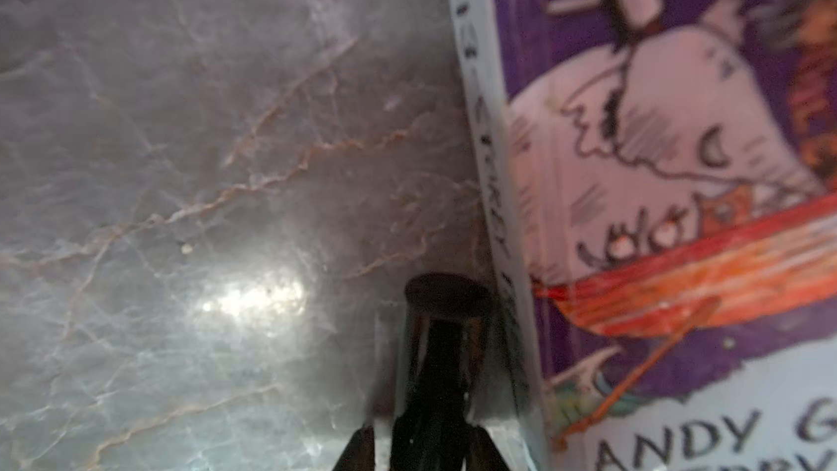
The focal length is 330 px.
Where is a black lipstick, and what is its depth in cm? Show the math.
Location: (449, 303)
Opposite edges: (396, 415), (466, 422)
Apparent size = √((466 - 396)² + (422 - 415)²) = 70 px
True size ≈ 1.7 cm
Depth = focal length · true size / apparent size = 330 · 1.7 / 70 = 8.0 cm
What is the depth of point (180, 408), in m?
0.093
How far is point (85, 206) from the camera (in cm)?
7.1
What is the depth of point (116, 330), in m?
0.083
